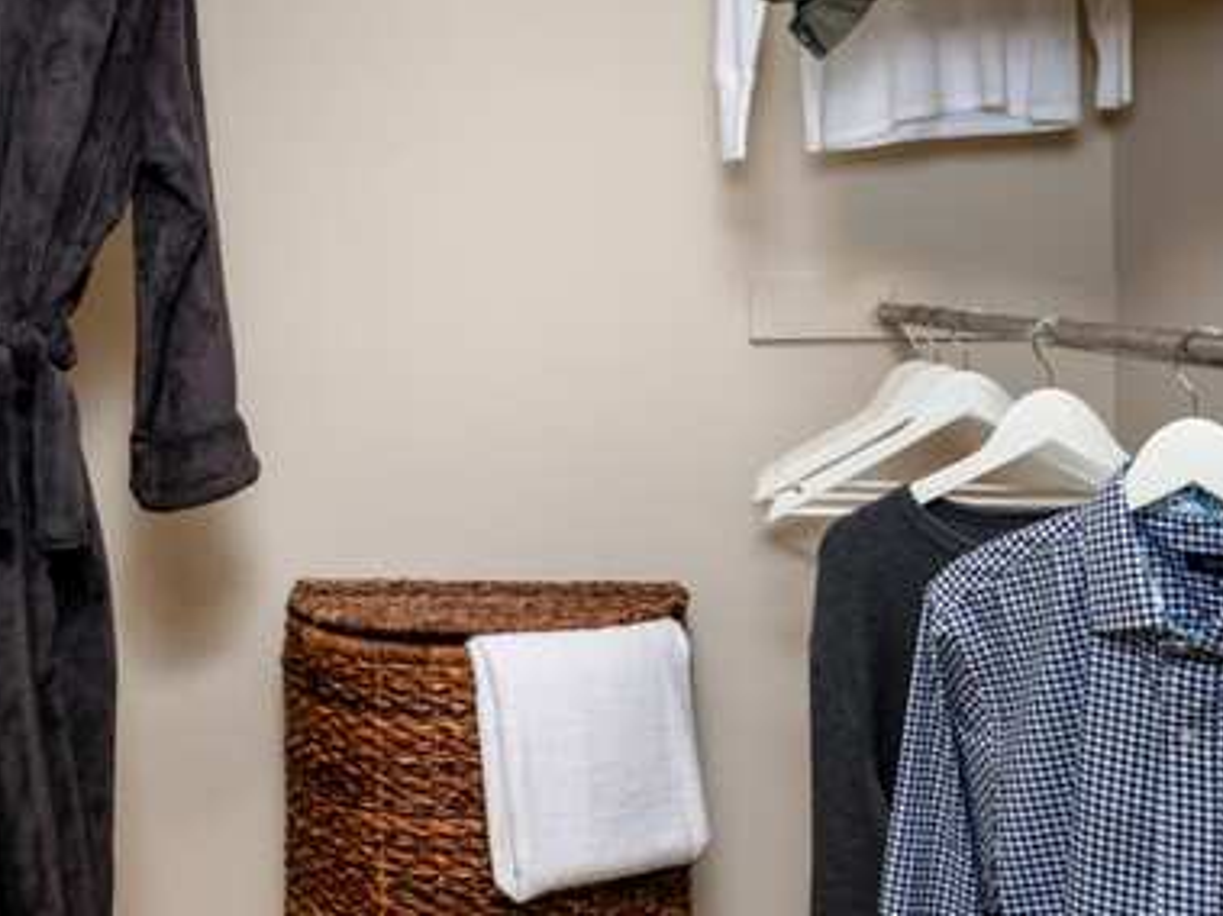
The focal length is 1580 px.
Input: Kindly provide the distance between the white folded towel seen at (588, 756) and the white plastic hanger seen at (921, 427). Use m.
Output: 0.48 m
Input: Does the white plastic hanger seen at (921, 427) appear closer to the camera than the spot at (637, 308) in this picture?
Output: yes
Input: Camera-to-white folded towel seen at (588, 756) range, in m?
Output: 1.63 m
Input: I need to know if the spot at (166, 633) is closer than 4.7 m to the camera.
Output: yes
Input: Is the woven basket lid seen at (479, 607) less than 1.1 m from the camera?
Output: no
Input: Estimate the camera's range to the spot at (753, 424). Use m.
Output: 1.91 m
